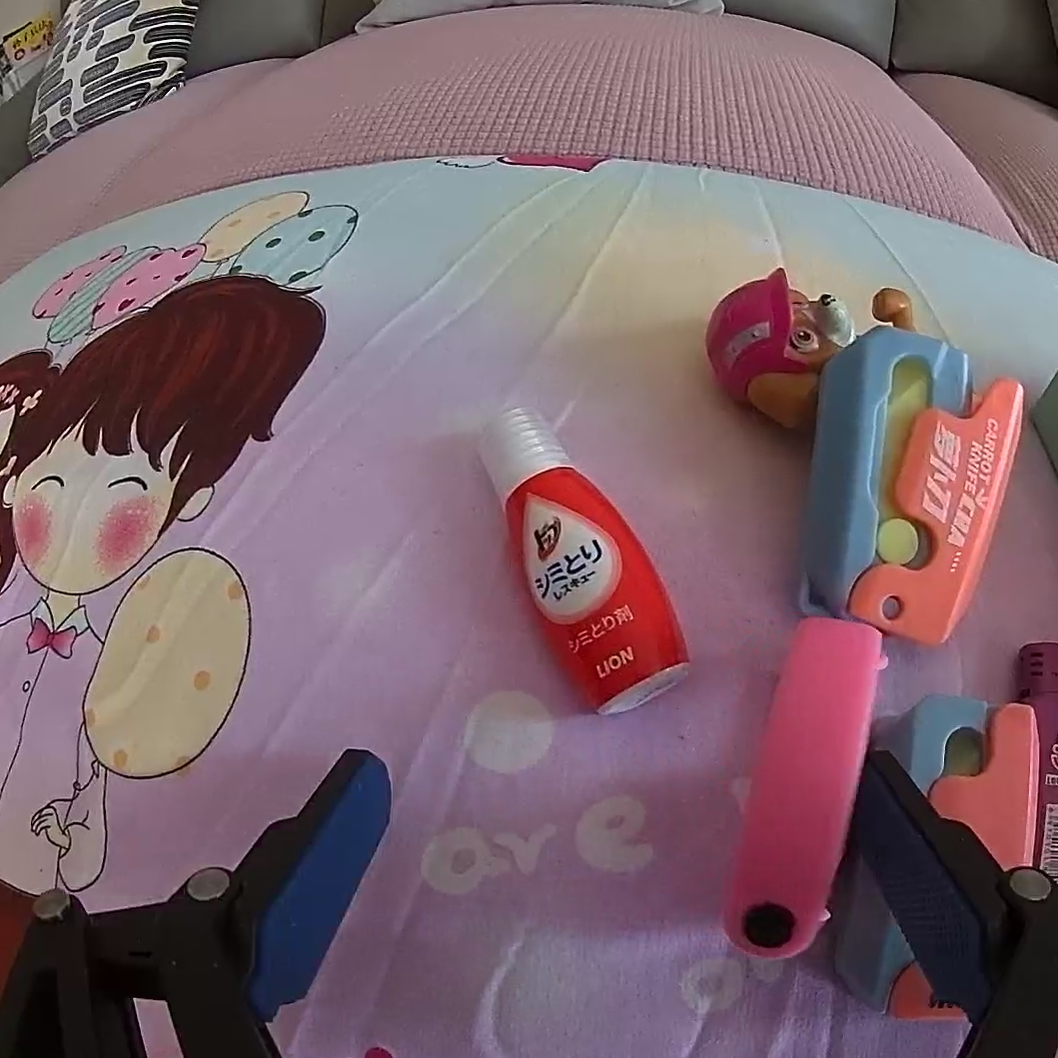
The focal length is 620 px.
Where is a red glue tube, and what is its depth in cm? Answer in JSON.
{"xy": [602, 603], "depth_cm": 12.2}
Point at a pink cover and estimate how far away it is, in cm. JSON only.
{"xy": [735, 94], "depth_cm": 29.5}
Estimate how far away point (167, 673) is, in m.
0.130
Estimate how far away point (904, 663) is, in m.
0.135
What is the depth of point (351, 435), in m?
0.158
